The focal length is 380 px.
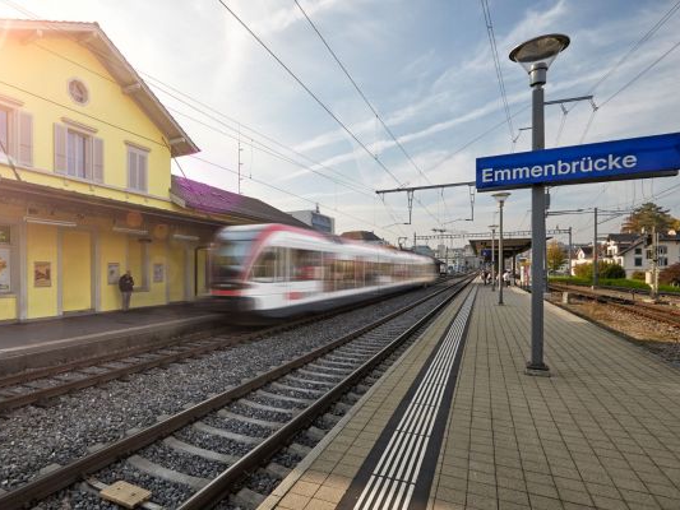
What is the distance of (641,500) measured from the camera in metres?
3.04

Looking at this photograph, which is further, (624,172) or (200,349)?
(200,349)

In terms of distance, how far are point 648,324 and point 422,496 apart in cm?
1549

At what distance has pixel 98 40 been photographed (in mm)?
13207

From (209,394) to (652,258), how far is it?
27.8 metres

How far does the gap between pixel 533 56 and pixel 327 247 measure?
9143 millimetres

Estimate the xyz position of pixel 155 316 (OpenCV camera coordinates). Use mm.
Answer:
(-6122, 2050, 12414)

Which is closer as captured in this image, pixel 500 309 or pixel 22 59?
pixel 22 59

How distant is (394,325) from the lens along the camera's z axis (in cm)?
1256

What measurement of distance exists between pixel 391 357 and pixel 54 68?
13806 millimetres

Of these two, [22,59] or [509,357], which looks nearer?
[509,357]

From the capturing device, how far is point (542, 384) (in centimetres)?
609

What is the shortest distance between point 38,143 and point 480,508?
568 inches

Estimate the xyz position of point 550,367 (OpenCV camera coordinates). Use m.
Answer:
(3.86, 2.08, 7.15)

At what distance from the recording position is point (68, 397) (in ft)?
18.2

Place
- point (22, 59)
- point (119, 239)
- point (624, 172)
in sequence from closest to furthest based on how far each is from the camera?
point (624, 172)
point (22, 59)
point (119, 239)

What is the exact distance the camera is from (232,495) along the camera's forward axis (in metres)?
3.19

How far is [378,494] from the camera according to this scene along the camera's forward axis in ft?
10.1

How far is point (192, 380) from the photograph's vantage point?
21.1ft

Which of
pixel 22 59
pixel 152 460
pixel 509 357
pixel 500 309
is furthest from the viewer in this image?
pixel 500 309

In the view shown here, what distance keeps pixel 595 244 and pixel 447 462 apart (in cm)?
3338

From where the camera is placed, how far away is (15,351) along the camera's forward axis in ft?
23.9

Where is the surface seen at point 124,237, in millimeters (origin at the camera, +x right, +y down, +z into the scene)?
(-8190, -647, 14215)
